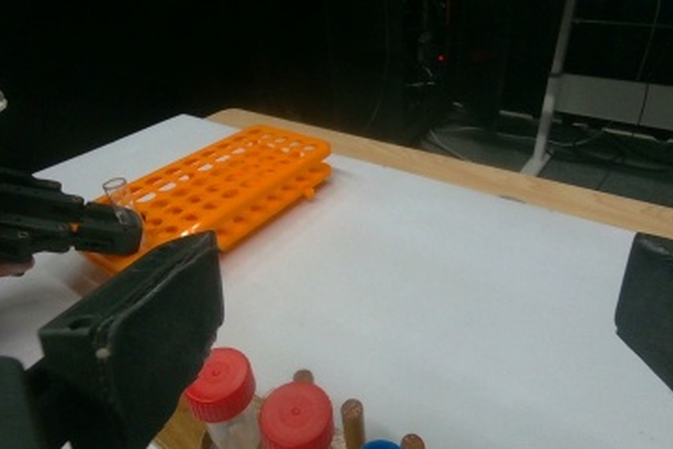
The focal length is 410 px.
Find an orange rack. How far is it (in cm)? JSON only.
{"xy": [219, 191], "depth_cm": 37.8}
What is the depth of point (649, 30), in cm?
153.6
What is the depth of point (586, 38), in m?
1.65
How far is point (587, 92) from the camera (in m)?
1.53
